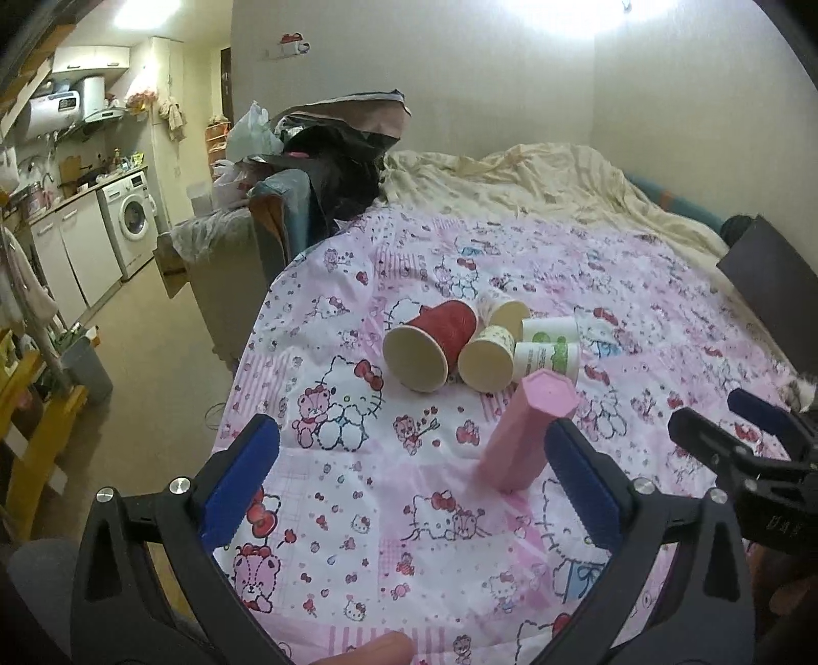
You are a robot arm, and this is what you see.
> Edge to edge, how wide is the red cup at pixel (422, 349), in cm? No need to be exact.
The span of the red cup at pixel (422, 349) from edge to edge is 7 centimetres.
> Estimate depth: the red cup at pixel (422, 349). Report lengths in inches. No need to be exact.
Looking through the camera, the red cup at pixel (422, 349) is about 14 inches away.
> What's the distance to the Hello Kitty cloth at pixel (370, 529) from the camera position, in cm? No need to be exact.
The camera sees the Hello Kitty cloth at pixel (370, 529) at a depth of 23 centimetres.
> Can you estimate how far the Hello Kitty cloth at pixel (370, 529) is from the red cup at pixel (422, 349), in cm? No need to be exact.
Measured in 3D, the distance from the red cup at pixel (422, 349) to the Hello Kitty cloth at pixel (370, 529) is 20 centimetres.
